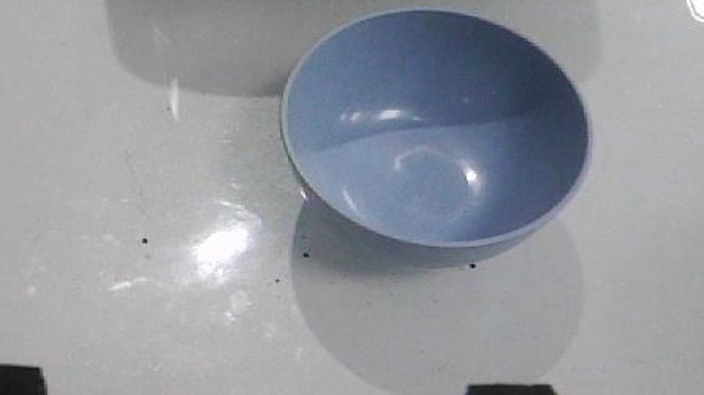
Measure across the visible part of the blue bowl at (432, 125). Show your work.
Physical size ≈ 13.3 cm
Opposite edges: (290, 80), (581, 177)
Apparent size = √((581 − 290)² + (177 − 80)²) = 307 px
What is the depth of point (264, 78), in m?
0.430
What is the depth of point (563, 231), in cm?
37.7
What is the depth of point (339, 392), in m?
0.336
